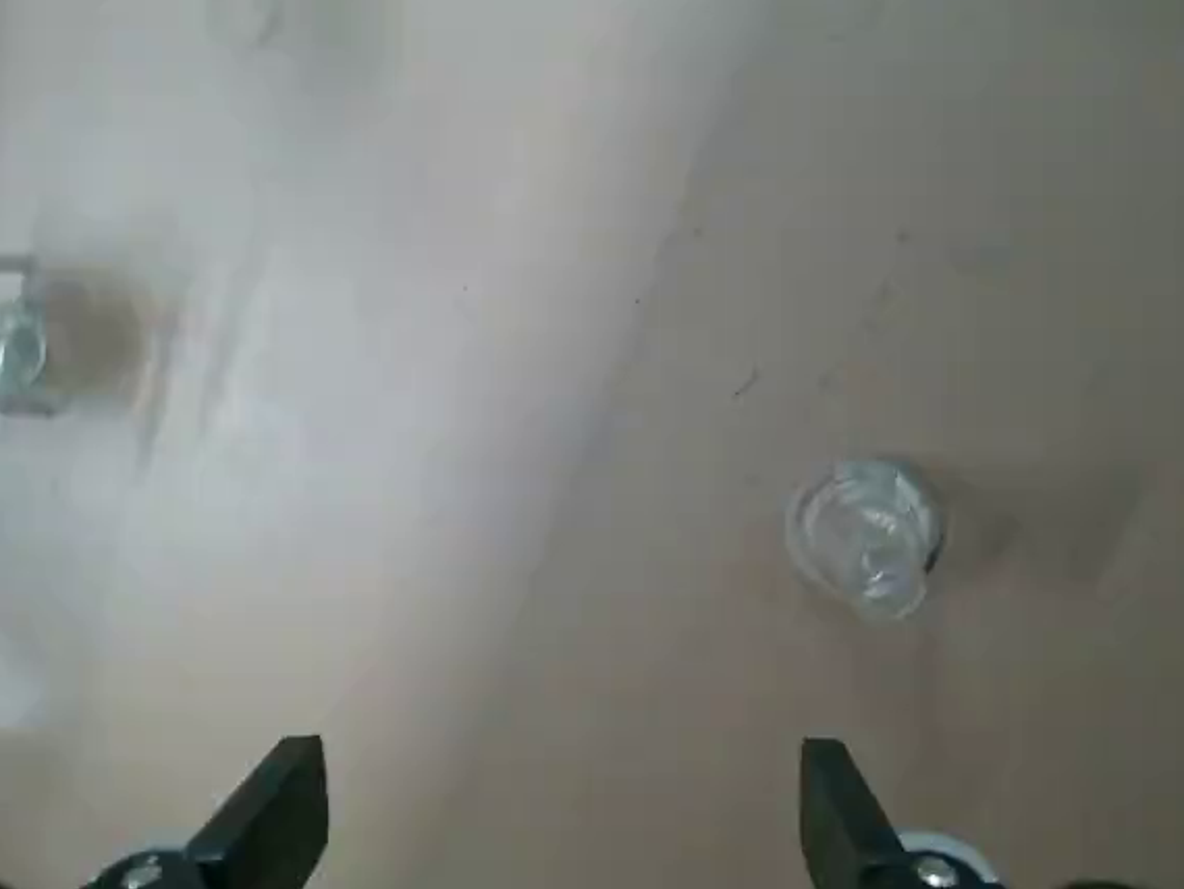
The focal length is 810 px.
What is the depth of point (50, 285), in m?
0.597
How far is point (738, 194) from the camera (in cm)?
49.4
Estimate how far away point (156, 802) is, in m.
0.622
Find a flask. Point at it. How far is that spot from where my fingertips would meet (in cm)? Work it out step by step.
Where the fingertips would meet: at (569, 746), depth ≈ 15.6 cm
Flask: at (867, 534), depth ≈ 49.6 cm
Ahead = object depth - fingertip depth = 49.6 - 15.6 = 34.0 cm
Right of the fingertips ≈ 16.5 cm
Down from the fingertips ≈ -1.1 cm
Distance = √(ahead² + right² + down²) = √(34.0² + 16.5² + (-1.1)²) = 37.8 cm
